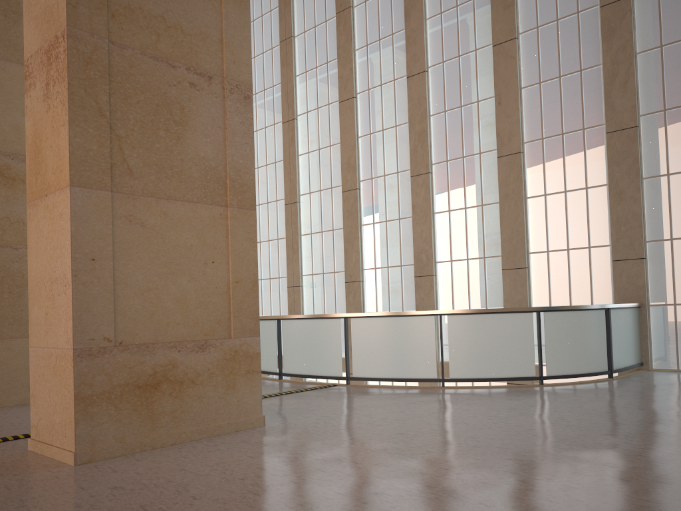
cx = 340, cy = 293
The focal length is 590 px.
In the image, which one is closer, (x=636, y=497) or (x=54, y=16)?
(x=636, y=497)

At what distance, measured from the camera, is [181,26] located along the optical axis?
29.0 ft

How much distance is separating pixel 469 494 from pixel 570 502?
3.01 feet

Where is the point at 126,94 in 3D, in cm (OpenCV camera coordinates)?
(-296, -276, 814)

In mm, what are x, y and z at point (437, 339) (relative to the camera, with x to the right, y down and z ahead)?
(3298, 1519, 19922)

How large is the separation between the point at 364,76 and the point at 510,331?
13070mm

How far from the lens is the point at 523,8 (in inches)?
704

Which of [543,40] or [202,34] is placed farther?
[543,40]

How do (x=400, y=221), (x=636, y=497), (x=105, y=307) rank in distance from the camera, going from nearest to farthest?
(x=636, y=497)
(x=105, y=307)
(x=400, y=221)

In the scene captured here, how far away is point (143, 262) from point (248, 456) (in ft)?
9.96

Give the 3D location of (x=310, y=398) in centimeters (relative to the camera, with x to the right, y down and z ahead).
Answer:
(-64, 221, 1241)

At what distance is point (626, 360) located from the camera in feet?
47.7

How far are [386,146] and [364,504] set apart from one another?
17650 millimetres

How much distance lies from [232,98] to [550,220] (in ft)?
36.7

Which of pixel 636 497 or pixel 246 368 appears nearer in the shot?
pixel 636 497

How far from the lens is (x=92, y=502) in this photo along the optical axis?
5851mm

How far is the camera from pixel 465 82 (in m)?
19.3

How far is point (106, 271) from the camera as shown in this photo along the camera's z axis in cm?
778

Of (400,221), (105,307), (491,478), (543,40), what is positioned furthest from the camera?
(400,221)

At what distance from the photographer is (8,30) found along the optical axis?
1322cm

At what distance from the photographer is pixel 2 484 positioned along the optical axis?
6594mm

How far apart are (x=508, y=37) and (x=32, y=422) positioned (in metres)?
16.7

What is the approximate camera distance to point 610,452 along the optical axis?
708 centimetres
